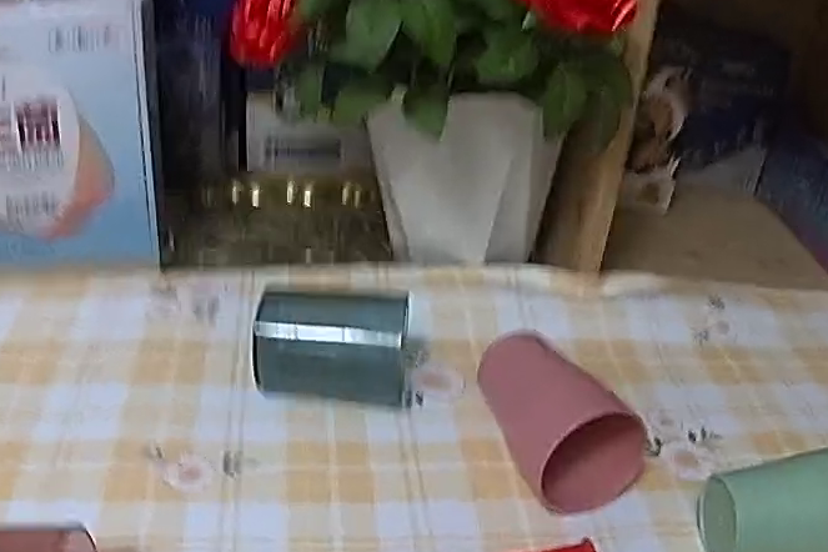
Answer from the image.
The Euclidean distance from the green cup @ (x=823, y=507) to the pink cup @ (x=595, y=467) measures 14cm.
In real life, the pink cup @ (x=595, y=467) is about 12cm long.
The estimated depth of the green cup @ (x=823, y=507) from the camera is 37cm.
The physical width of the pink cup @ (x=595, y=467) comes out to 6cm.
